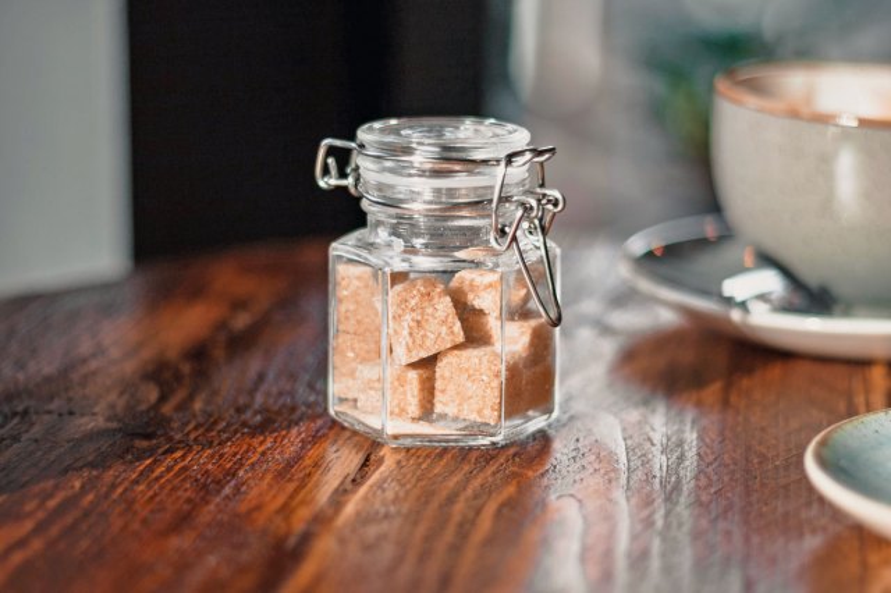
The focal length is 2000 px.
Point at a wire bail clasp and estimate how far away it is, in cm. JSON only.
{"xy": [529, 223], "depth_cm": 46.1}
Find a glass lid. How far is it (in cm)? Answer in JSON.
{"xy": [443, 137], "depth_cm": 45.2}
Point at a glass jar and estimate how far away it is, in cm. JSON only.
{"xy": [444, 284], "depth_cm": 44.8}
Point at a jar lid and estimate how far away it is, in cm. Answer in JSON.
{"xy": [437, 160], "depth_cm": 44.1}
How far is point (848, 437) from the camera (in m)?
0.42
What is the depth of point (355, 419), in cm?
46.5
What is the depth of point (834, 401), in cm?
49.2
